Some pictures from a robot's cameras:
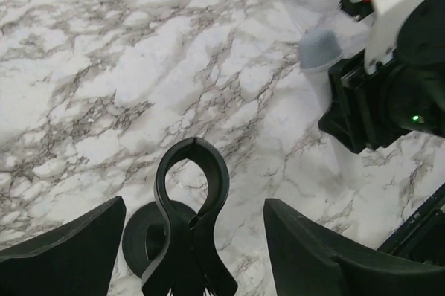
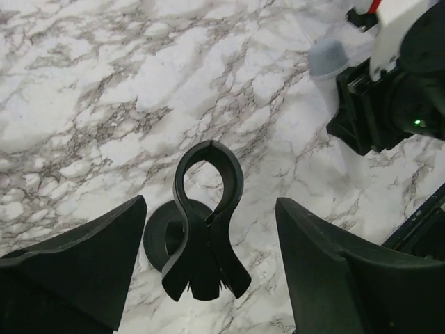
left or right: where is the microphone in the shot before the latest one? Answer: right
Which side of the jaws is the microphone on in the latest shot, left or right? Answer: right
